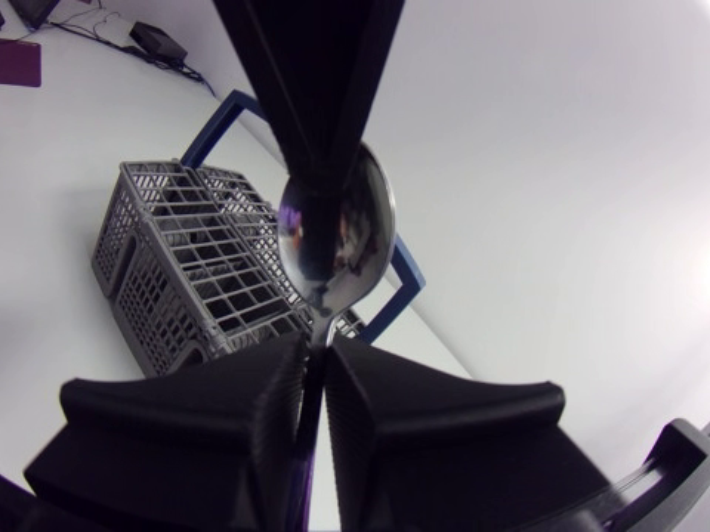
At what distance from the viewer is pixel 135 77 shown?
56.8 cm

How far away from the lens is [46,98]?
311 millimetres

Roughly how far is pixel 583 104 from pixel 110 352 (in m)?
0.848

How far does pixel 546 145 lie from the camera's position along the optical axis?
575mm

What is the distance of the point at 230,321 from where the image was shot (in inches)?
7.81

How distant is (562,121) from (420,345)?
54.3 centimetres

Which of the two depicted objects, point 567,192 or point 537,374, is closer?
point 567,192

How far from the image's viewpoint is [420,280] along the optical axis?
204mm

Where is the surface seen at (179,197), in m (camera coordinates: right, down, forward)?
(-0.140, -0.055, 0.240)

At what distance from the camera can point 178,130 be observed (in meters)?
0.549

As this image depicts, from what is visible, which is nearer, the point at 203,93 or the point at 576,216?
the point at 576,216

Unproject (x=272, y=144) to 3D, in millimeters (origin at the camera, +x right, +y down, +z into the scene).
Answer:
(-203, -308, 790)

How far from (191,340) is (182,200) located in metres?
0.113

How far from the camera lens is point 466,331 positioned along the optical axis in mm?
721

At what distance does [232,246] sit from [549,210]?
61.9 centimetres

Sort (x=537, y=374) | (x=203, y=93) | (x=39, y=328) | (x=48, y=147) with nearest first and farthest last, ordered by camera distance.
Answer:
1. (x=39, y=328)
2. (x=48, y=147)
3. (x=537, y=374)
4. (x=203, y=93)

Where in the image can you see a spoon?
(335,243)

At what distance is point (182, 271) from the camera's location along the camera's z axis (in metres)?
0.191
